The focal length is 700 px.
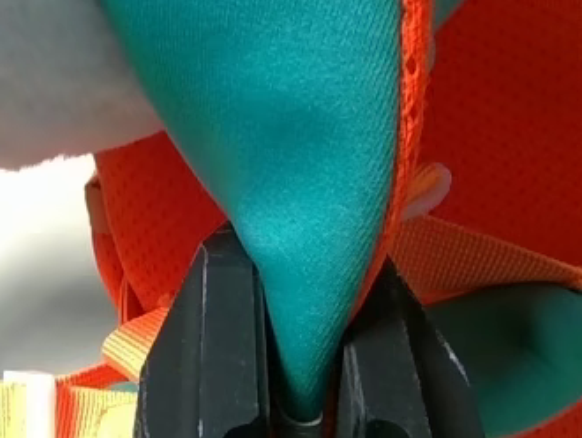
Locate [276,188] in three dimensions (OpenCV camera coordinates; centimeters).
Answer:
(-0.2, -0.4, 9.4)

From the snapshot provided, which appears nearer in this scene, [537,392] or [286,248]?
[286,248]

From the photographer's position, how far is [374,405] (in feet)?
0.264

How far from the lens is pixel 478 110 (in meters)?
0.169

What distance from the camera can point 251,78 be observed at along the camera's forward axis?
3.47 inches

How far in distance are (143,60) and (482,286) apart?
3.64 inches

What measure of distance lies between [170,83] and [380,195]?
3.3 centimetres

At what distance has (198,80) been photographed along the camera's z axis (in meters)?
0.092

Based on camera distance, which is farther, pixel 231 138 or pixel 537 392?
pixel 537 392

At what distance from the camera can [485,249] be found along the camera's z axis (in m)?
0.150

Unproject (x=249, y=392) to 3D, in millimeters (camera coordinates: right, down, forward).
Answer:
(-5, 20, 79)

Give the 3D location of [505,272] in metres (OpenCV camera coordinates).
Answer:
(0.045, 0.011, 0.152)

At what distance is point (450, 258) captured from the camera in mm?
151

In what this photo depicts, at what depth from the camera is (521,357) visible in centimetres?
14.4

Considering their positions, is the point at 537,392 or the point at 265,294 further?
the point at 537,392

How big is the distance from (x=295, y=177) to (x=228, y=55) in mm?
18

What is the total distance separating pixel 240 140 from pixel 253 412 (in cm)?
3.6

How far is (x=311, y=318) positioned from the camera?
0.093 meters

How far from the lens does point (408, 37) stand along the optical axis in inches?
3.18
